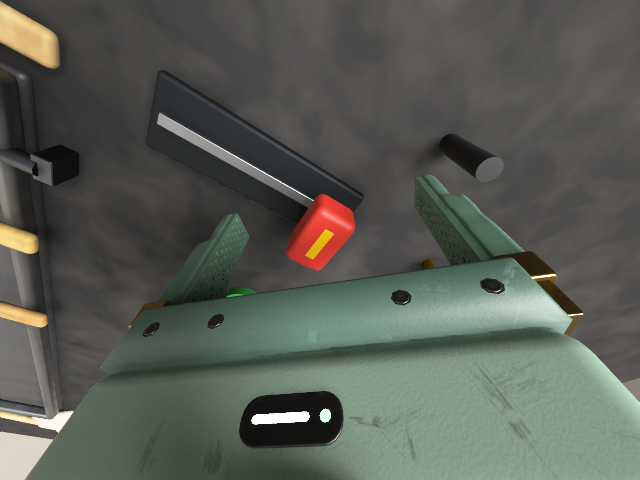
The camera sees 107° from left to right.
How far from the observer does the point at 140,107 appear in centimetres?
15.2

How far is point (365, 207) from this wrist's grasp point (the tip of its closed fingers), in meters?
0.053

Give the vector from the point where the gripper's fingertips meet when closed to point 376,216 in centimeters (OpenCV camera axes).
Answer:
(4.4, 0.0, 4.5)

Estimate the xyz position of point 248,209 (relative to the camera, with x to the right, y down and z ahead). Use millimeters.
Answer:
(-59, -25, 195)

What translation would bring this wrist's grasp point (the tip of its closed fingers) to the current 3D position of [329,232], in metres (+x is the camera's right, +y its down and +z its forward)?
(0.003, 0.015, -0.012)

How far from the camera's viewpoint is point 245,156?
0.529 ft

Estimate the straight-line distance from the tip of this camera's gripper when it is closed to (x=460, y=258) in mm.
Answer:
83

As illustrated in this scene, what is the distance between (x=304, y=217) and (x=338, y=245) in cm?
2.8

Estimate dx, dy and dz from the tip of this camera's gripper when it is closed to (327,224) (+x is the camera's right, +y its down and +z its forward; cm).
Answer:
(0.2, 1.1, -1.6)

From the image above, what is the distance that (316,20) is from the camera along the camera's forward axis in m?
0.126

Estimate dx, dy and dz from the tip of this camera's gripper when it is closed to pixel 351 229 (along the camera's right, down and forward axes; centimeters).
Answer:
(1.6, 1.3, -1.3)

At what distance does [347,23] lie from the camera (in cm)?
12.6

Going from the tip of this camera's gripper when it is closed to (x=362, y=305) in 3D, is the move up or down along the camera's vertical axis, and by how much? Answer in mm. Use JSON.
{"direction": "down", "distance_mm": 36}

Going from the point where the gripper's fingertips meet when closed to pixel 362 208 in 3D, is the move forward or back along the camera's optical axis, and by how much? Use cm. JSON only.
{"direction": "forward", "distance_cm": 4.1}

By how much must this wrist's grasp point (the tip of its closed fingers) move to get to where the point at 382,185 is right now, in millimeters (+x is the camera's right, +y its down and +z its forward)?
(45, -22, 29)

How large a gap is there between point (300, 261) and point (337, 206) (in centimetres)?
4.3

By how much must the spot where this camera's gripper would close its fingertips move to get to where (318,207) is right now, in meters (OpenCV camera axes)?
(-0.004, 0.001, -0.018)

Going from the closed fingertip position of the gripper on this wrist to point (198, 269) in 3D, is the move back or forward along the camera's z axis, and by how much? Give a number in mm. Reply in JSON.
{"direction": "back", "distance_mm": 40}

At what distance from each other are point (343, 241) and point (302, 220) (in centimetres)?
3.0

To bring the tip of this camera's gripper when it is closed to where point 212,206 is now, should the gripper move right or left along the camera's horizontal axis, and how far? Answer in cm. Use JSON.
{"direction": "left", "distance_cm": 9.1}
